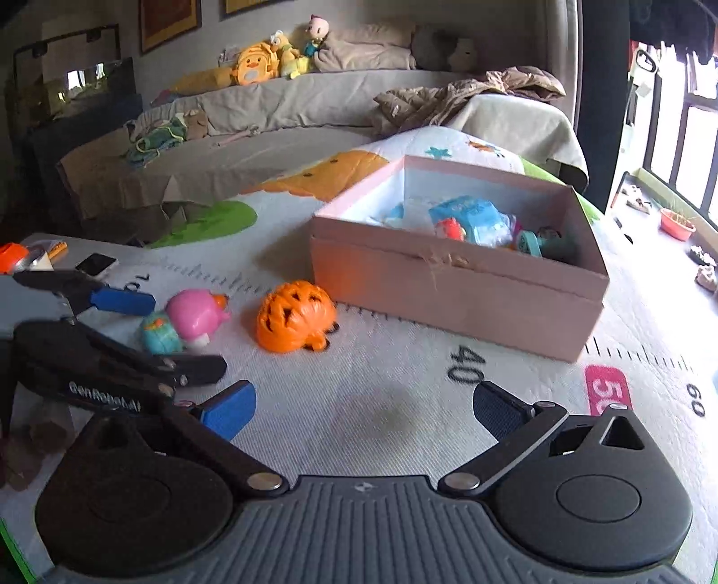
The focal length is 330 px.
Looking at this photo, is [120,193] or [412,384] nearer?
[412,384]

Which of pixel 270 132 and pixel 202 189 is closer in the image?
pixel 202 189

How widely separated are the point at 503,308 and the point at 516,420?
0.366 feet

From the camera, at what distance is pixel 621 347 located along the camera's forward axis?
199 millimetres

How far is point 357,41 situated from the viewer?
1.197 m

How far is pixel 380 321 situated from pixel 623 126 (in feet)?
4.595

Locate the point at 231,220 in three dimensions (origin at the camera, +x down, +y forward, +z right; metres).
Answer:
(-0.100, 0.377, -0.159)

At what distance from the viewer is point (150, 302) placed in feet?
0.760

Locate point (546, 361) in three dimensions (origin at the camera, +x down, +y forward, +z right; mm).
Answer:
(39, 196, 122)

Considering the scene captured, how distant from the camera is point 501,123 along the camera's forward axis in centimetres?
66.4

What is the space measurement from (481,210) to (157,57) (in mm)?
2631

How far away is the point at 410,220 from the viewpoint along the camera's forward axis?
0.964 feet

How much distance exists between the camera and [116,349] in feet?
0.425

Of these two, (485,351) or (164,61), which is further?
(164,61)

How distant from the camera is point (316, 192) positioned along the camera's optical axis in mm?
442

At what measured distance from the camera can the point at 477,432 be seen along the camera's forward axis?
16.2 cm

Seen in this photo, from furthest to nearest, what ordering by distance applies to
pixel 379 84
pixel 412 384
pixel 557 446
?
pixel 379 84
pixel 412 384
pixel 557 446

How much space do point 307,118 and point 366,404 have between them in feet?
5.075

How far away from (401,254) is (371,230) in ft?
0.078

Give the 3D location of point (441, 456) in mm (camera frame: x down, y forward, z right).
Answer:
(78, 153, 40)

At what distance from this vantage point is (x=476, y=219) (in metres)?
0.261

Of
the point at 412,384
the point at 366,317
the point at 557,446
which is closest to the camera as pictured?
the point at 557,446

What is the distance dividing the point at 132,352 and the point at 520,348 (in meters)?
0.228
